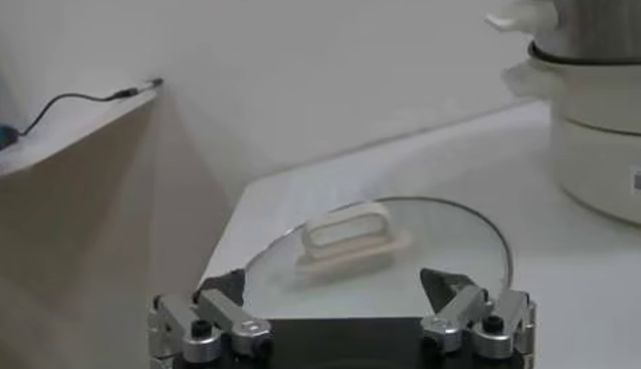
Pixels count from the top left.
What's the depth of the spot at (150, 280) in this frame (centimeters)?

Around 90.2 centimeters.

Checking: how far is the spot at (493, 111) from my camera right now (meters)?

Around 0.730 meters.

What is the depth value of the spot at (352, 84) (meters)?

Around 0.728 meters.

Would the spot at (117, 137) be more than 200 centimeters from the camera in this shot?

No.

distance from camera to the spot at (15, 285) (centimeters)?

Around 92.9 centimeters.

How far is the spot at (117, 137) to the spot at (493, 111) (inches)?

Around 25.9 inches.

